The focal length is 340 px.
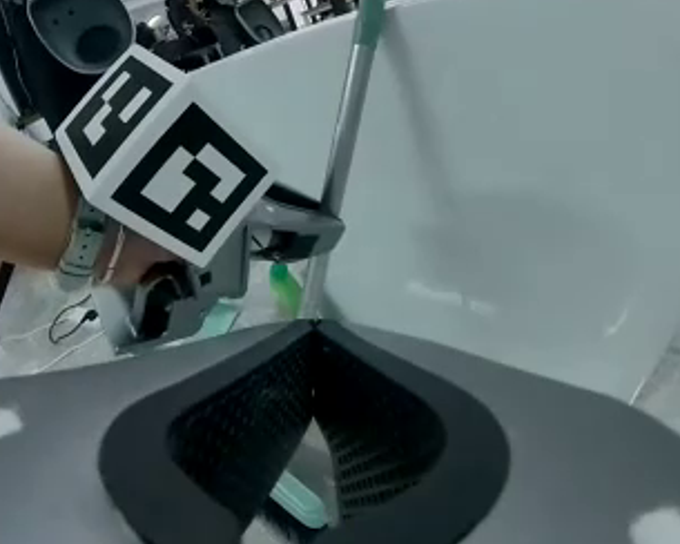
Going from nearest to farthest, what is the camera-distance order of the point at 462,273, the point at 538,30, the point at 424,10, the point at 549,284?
the point at 538,30, the point at 424,10, the point at 549,284, the point at 462,273

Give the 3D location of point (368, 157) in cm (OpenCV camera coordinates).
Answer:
(3.2, -11.9, 33.9)

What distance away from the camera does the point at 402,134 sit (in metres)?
0.290

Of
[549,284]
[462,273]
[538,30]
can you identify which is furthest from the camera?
[462,273]

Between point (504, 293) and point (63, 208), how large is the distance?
384 mm

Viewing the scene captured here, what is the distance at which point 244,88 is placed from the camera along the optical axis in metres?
0.398

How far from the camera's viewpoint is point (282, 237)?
0.220m

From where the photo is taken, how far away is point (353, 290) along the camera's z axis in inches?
22.86

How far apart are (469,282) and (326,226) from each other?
207 millimetres

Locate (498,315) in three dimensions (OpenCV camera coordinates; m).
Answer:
(0.182, 0.056, 0.385)

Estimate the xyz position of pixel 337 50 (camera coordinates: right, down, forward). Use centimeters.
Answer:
(0.0, -20.3, 26.4)

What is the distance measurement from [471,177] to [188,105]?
0.242 metres

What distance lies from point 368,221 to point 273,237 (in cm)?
22.2

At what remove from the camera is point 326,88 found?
0.306 meters

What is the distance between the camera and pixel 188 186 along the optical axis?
136 mm

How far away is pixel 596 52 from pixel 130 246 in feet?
0.981

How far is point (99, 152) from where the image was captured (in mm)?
115

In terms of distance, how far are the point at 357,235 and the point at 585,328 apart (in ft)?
0.951

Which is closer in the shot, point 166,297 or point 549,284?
point 166,297

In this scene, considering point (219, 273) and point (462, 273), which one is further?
point (462, 273)

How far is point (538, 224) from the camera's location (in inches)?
10.57

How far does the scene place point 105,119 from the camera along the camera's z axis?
0.388ft

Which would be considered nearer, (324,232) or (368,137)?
(324,232)
